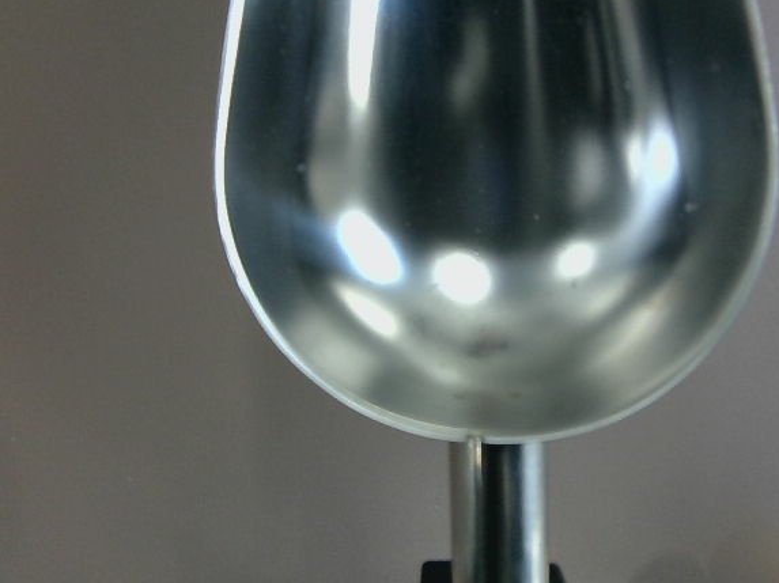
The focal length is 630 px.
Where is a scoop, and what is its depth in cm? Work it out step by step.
Position in the image: (496, 158)
Edges: (229, 256), (762, 256)
Apparent span = 762 - 229 = 533 px
Physical span: about 11.3 cm
Depth = focal length * physical span / apparent span = 630 * 11.3 / 533 = 13.4 cm
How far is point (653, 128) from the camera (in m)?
0.134
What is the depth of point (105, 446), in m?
0.308
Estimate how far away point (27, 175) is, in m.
0.281
